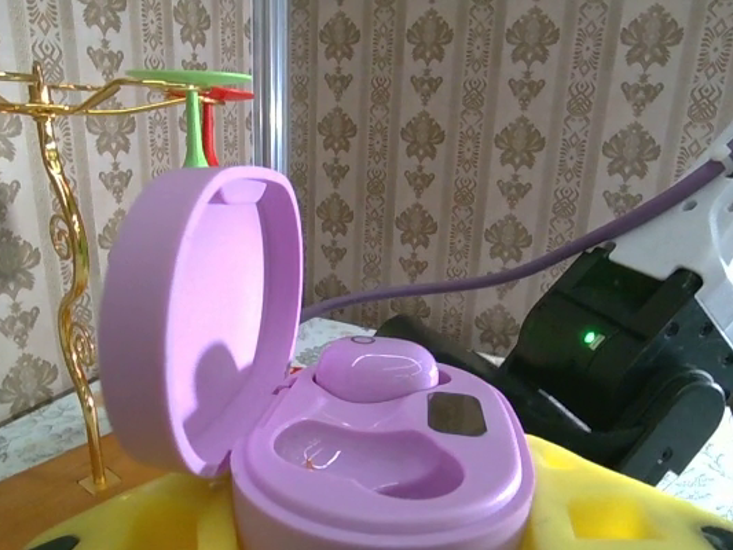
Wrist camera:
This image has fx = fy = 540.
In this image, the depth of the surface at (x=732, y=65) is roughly 606 millimeters.
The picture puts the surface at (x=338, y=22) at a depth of 796 millimeters.
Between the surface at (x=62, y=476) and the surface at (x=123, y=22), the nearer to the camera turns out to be the surface at (x=62, y=476).
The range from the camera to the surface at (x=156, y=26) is 662 millimeters.
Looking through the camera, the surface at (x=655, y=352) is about 203 millimeters away.
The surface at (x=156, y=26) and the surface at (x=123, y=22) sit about 50 millimeters from each other.
